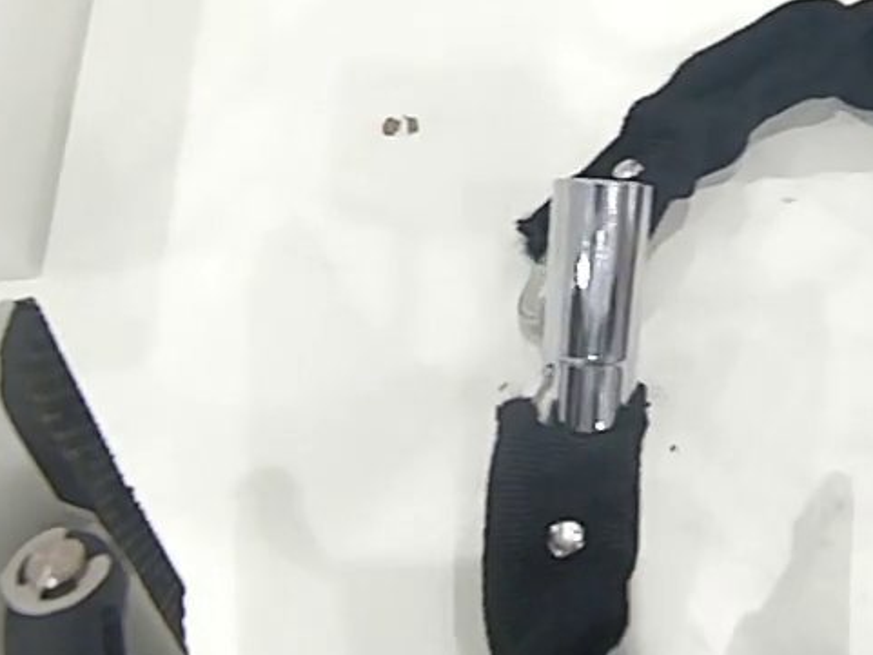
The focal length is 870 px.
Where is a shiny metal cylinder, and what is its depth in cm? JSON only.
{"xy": [599, 220], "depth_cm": 16.3}
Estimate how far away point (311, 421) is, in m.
0.195
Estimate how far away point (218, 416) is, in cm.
19.7
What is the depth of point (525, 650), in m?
0.158
